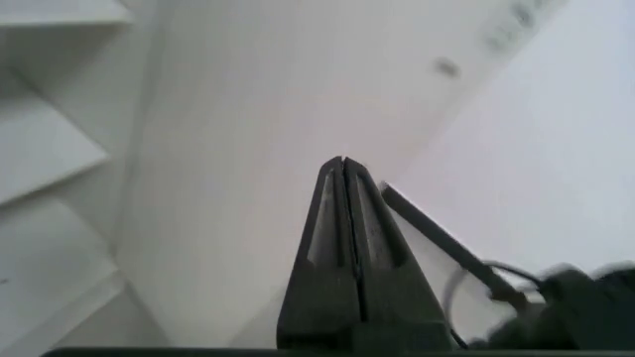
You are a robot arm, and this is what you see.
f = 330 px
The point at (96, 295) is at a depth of 35.9 cm.
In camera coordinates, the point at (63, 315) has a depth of 33.5 cm.
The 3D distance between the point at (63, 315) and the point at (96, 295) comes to 3.3 cm.
